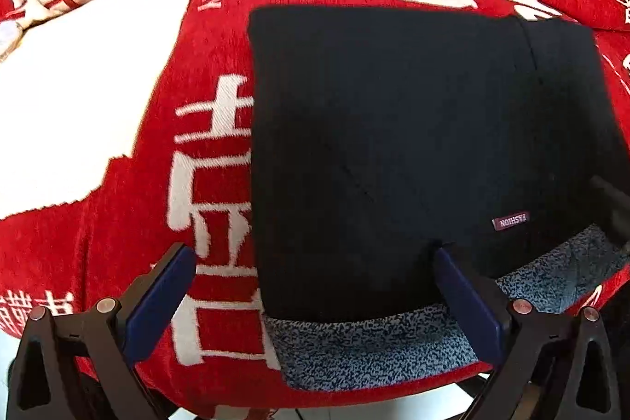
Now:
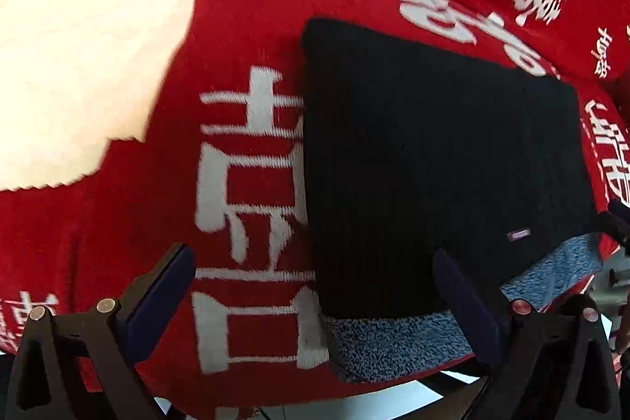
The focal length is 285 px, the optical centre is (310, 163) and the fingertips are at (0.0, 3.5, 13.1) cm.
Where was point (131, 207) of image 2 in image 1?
[122, 213]
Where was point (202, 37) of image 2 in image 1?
[181, 57]
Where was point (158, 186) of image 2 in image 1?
[141, 194]
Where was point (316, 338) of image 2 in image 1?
[268, 338]
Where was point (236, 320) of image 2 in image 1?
[204, 314]
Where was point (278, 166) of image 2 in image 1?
[237, 164]
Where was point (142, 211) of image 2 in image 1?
[130, 216]
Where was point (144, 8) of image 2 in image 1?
[138, 42]
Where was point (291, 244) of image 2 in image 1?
[248, 238]
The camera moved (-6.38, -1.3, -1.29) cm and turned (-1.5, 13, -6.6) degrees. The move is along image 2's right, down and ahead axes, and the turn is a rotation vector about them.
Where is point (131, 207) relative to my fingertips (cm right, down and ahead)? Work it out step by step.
Match in image 1: (122, 213)
Lens distortion: too large to triangulate
Depth ≈ 15.0 cm
Right of the camera ≈ -11.1 cm
Down from the camera ≈ 2.7 cm
From the fingertips = (right, down, depth) − fingertips = (-11.1, 2.7, 15.0) − (0.0, 3.5, 13.1) = (-11.1, -0.8, 1.9) cm
Between the fingers? no
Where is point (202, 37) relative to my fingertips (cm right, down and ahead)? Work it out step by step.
Match in image 1: (181, 57)
Lens distortion: large, but it mostly cancels out here
Without the rotation = (181, 57) rotated by (1.5, -13, 6.6) degrees = (107, 12)
Shift in x = 107 − 202 = -95 px
Pixels from centre = 107 − 310 = -203 px
Depth = (focal length × move right − pixels from centre × move ahead) / shift = (285 × (-6.38) − (-203) × (-1.29)) / (-95) = (-1818.3 − 261.87) / (-95) = -2080.17 / (-95) = 21.9 cm
Right of the camera ≈ -9.4 cm
Down from the camera ≈ -10.9 cm
From the fingertips = (right, down, depth) − fingertips = (-9.4, -10.9, 21.9) − (0.0, 3.5, 13.1) = (-9.4, -14.4, 8.8) cm
Between the fingers? no
